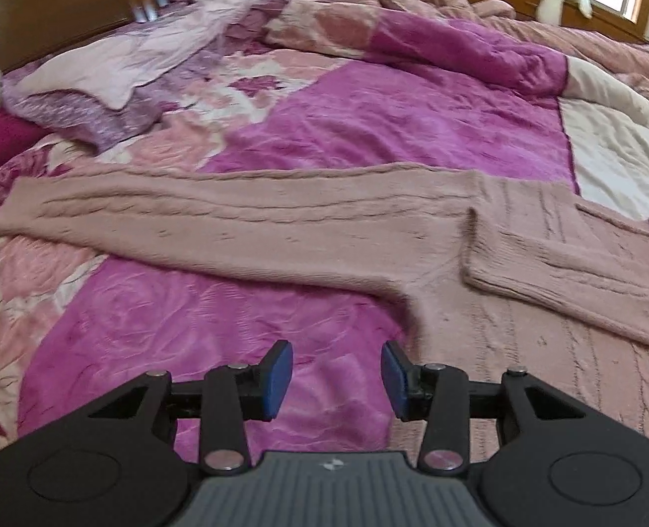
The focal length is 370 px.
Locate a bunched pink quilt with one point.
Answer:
(559, 26)

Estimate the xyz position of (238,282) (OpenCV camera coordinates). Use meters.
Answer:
(-0.060, 0.013, 0.253)

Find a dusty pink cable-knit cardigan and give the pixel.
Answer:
(533, 328)

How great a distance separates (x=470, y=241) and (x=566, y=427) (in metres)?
0.234

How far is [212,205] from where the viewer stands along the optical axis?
296 mm

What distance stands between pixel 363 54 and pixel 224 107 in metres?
0.337

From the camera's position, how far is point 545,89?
1.876 ft

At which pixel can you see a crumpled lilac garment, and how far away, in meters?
(124, 118), 0.400 meters

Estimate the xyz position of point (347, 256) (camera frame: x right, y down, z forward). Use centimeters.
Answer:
(1.6, -0.5, 26.4)

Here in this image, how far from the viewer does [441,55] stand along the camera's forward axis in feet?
1.898

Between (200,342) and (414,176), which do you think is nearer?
(200,342)

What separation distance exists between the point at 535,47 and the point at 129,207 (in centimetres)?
77.4

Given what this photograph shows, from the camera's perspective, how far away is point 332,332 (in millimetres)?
226

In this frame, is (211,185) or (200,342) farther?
(211,185)

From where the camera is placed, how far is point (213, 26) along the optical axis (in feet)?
1.896

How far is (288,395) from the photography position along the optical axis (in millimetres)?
199

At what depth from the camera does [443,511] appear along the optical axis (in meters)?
0.045

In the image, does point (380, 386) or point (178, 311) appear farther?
point (178, 311)

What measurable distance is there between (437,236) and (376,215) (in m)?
0.052

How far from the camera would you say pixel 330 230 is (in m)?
0.286
